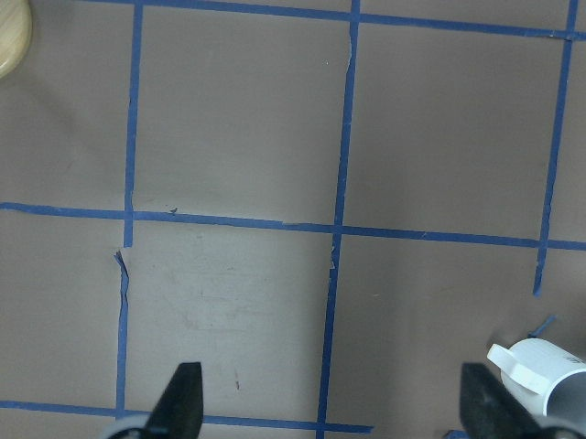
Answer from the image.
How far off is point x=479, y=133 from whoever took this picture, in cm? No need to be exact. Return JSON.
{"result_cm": 48}
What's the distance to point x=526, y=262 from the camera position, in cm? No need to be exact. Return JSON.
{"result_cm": 50}
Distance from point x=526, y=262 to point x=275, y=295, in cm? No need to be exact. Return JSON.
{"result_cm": 30}
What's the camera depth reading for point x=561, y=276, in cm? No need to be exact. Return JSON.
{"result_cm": 50}
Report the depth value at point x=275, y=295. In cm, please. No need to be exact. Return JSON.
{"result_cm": 50}
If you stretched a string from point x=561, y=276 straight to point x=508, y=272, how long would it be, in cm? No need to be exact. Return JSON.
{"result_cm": 6}
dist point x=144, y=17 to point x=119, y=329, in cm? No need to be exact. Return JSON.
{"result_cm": 36}
